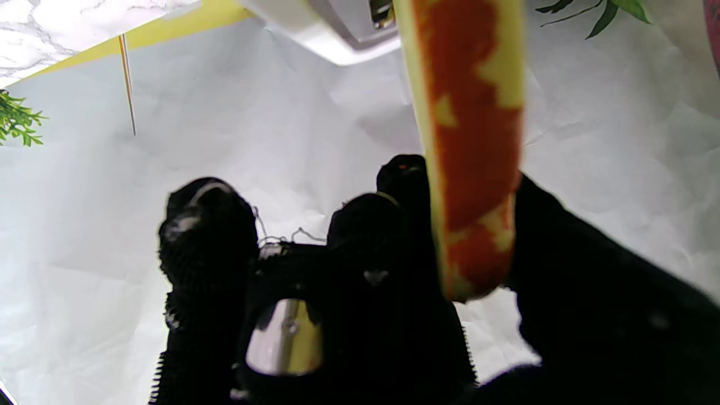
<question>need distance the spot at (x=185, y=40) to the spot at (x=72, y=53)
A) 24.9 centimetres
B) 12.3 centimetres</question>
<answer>A</answer>
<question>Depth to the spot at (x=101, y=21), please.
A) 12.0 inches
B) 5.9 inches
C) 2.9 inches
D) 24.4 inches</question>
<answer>A</answer>
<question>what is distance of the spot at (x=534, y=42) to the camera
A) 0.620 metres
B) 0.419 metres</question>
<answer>A</answer>
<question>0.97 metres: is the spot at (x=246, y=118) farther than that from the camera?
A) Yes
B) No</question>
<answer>B</answer>
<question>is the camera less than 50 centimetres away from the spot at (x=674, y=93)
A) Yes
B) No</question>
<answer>B</answer>
